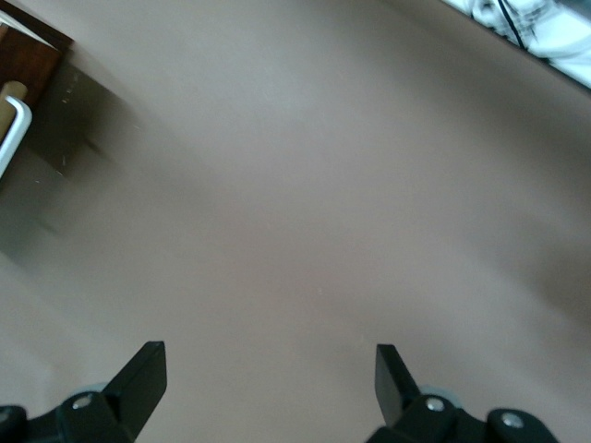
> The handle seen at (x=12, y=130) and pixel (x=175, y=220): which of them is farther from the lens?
pixel (x=175, y=220)
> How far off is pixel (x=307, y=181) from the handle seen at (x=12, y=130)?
roughly 40.2 cm
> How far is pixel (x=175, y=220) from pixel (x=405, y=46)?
roughly 44.4 cm
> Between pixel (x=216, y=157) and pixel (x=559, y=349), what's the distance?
roughly 58.6 cm
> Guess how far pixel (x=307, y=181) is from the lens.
roughly 55.2 cm
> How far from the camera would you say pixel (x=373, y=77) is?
roughly 52.7 cm
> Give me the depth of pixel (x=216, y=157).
roughly 57.2 cm
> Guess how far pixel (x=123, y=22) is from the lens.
roughly 58.2 cm
